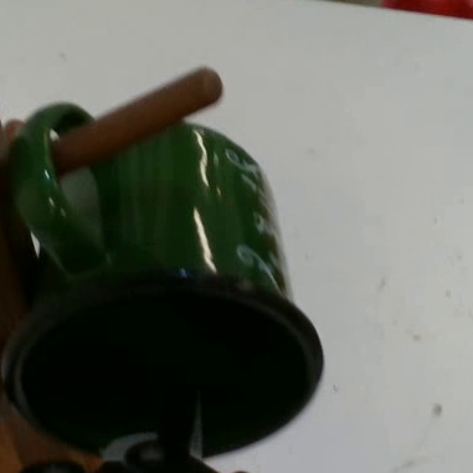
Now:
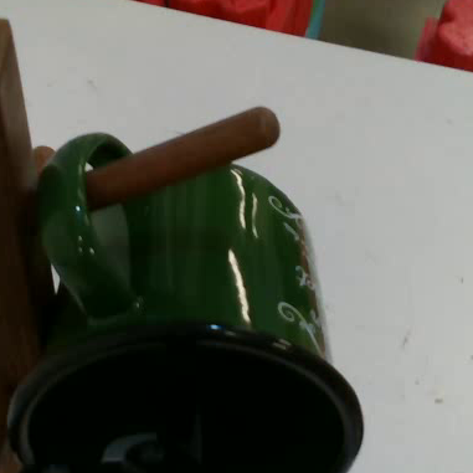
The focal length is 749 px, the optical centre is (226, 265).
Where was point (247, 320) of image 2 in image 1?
[210, 265]
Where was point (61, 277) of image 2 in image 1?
[40, 241]
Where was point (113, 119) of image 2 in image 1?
[83, 88]
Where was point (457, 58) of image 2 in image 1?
[422, 2]
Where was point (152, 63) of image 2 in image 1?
[120, 31]
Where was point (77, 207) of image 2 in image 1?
[46, 174]
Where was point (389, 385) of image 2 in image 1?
[369, 326]
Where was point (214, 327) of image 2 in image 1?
[180, 273]
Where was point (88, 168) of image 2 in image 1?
[54, 136]
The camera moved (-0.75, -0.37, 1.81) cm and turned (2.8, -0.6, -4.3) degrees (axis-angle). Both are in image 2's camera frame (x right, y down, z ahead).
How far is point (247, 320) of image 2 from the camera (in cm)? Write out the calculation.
Match in image 1: (210, 265)
Lens distortion: small
With the camera's turn undone = (210, 265) rotated by (-2.8, 0.6, 4.3) degrees = (216, 301)
Parallax in x = 216 - 247 = -31 px
Pixels from centre = 216 - 226 = -10 px
Depth = (focal length · move right - pixels from centre · move ahead) / parallax = (749 · (-0.75) - (-10) · 1.81) / (-31) = (-561.75 - (-18.1)) / (-31) = -543.65 / (-31) = 17.5 cm
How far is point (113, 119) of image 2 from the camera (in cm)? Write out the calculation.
Match in image 1: (83, 88)
Lens distortion: small
With the camera's turn undone = (83, 88) rotated by (-2.8, 0.6, 4.3) degrees = (105, 117)
Parallax in x = 105 - 113 = -8 px, too small to triangulate
Depth by eye ≈ 62.0 cm
